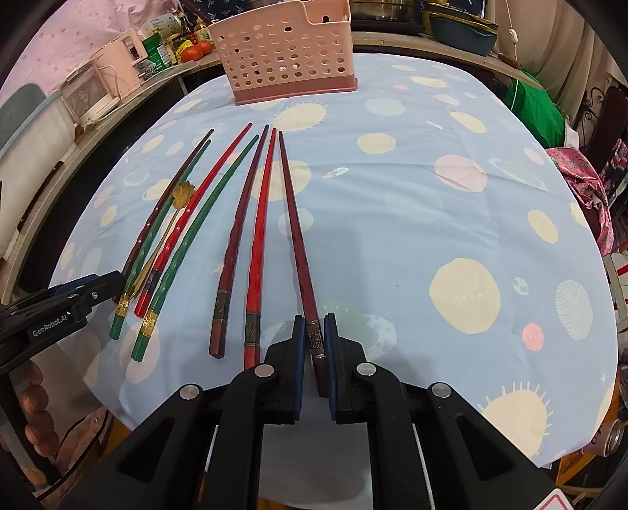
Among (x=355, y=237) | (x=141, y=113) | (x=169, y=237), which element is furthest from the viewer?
(x=141, y=113)

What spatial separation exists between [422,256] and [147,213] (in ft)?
0.82

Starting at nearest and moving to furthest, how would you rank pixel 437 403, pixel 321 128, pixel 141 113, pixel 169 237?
pixel 437 403 < pixel 169 237 < pixel 321 128 < pixel 141 113

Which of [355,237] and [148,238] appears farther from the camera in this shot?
[148,238]

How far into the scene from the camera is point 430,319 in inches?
4.68

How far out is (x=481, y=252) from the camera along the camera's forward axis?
13.2cm

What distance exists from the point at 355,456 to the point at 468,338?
86mm

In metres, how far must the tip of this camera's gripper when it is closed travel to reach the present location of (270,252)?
0.06

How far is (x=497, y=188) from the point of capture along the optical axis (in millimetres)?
155

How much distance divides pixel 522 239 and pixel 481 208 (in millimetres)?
41

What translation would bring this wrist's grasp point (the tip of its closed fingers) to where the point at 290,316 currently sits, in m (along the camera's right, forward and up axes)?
(-0.015, 0.003, 0.007)

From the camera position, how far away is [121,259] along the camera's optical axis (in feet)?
0.59

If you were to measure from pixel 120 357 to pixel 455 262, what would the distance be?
246 millimetres

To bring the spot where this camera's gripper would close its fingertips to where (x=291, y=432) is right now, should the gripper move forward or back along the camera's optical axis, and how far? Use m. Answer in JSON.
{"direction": "back", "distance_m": 0.029}

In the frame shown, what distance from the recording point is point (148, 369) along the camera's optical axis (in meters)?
0.12

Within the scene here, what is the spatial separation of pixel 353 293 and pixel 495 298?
8.9 centimetres

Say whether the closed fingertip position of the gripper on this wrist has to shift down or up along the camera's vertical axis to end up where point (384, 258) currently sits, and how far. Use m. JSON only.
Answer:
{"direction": "up", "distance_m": 0.040}

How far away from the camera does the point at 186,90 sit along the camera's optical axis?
1.875ft

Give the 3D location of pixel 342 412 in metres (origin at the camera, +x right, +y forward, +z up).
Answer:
(0.008, 0.061, -0.043)

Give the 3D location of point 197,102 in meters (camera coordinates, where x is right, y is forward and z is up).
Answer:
(-0.237, 0.365, 0.324)

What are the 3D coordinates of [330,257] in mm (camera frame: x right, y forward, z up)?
(9, 147, 4)

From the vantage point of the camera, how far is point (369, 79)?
11.35 inches

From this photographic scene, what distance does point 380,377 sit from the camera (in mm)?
69

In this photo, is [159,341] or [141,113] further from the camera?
[141,113]

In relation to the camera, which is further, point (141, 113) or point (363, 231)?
point (141, 113)

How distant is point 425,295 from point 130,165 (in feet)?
1.39

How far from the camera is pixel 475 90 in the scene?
268 mm
